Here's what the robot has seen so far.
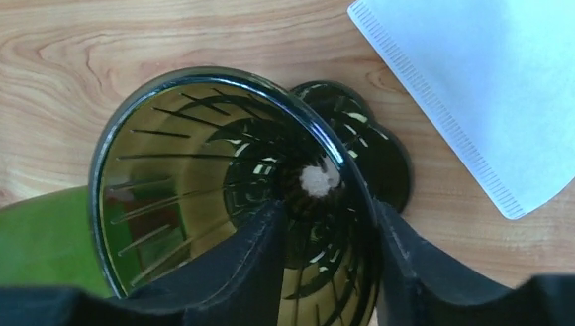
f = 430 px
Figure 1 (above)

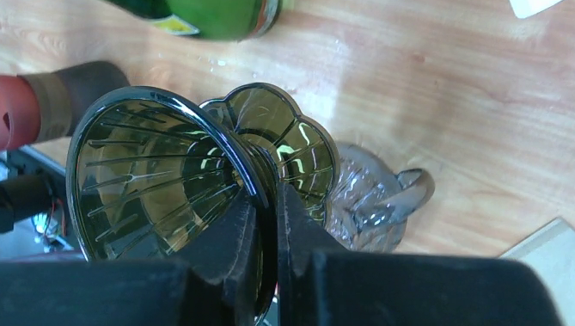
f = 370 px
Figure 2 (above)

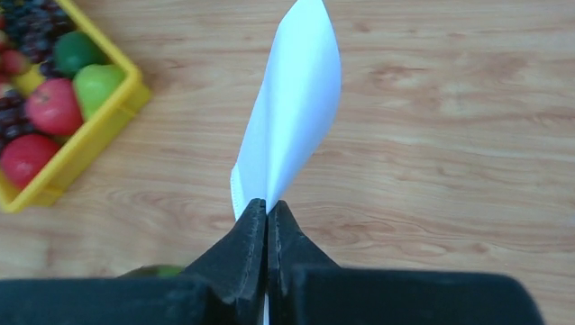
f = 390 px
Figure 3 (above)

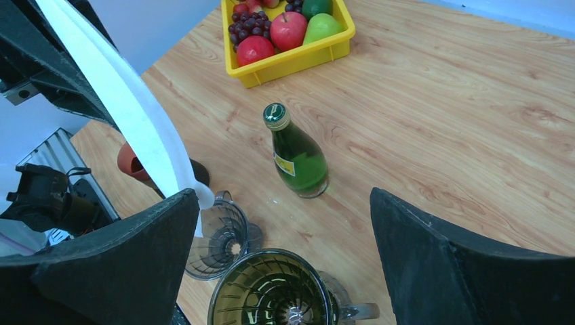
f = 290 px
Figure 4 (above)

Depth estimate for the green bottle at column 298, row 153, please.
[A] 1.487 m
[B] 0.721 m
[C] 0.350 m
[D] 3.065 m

C

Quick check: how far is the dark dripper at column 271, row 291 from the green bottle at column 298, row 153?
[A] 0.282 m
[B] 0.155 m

B

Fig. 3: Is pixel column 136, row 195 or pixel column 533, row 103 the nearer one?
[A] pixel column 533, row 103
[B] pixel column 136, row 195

A

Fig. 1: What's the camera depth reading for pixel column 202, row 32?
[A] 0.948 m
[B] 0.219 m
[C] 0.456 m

B

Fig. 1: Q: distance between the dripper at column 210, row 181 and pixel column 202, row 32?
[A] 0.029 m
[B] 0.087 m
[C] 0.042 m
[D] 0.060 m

B

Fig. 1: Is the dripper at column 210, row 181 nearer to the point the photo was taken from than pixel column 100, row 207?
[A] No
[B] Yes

A

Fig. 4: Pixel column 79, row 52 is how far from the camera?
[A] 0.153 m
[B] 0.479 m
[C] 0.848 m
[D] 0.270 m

A

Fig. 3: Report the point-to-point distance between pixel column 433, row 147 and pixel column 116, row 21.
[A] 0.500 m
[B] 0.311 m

A

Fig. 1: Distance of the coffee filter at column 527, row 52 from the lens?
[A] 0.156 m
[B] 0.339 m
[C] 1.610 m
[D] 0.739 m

A

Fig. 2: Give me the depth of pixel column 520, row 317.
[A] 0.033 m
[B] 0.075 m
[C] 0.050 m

A

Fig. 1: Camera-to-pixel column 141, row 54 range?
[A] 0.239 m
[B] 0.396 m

A

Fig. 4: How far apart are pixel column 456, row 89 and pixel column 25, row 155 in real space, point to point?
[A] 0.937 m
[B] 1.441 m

A

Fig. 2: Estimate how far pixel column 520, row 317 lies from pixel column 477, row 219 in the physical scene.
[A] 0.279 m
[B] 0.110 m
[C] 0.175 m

A

